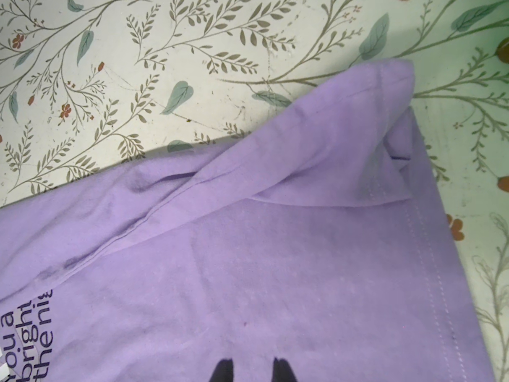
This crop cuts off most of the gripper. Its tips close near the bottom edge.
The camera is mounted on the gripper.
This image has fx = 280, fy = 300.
- The gripper must shift which way to line up with the lavender shirt seen at (x=56, y=319), left or right? Answer in JSON.
- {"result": "left"}
- How much more must the gripper move forward for its fingers to be level with the lavender shirt seen at (x=56, y=319)? Measure in millimeters. Answer in JSON.
- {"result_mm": 114}
